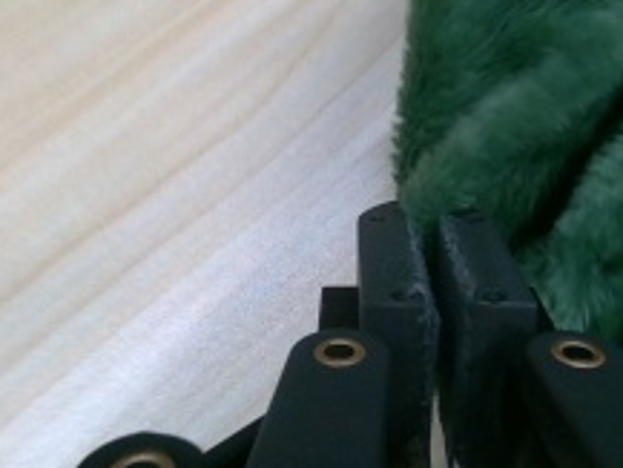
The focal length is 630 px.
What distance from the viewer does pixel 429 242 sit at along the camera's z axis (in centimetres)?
10.4

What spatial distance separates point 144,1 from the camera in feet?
0.647

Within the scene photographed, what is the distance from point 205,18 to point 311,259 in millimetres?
87

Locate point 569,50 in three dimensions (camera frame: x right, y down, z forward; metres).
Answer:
(0.040, -0.028, 0.091)

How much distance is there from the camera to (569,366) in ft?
0.220

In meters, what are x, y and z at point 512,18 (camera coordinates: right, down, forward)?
(0.032, -0.034, 0.094)

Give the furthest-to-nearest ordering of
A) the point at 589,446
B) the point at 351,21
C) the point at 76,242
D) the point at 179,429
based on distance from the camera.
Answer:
the point at 351,21, the point at 76,242, the point at 179,429, the point at 589,446

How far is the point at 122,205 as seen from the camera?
0.167 metres

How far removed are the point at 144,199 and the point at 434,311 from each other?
0.104m

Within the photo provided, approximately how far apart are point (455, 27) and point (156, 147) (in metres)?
0.102

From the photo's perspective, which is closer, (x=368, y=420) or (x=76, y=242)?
(x=368, y=420)

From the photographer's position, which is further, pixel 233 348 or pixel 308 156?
pixel 308 156

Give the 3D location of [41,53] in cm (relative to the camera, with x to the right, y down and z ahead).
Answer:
(-7.9, -5.4, 19.0)

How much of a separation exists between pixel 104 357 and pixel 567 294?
107 millimetres

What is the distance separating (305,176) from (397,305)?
93mm

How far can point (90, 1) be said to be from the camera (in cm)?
19.8

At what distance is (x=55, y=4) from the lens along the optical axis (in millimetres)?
198

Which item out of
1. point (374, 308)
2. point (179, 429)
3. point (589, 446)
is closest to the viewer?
point (589, 446)

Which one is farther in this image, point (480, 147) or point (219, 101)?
point (219, 101)

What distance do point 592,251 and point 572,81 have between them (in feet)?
0.085

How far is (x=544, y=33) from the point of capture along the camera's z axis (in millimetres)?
93

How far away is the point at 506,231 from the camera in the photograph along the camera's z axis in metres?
0.105

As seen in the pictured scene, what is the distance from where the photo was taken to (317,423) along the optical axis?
0.061 meters
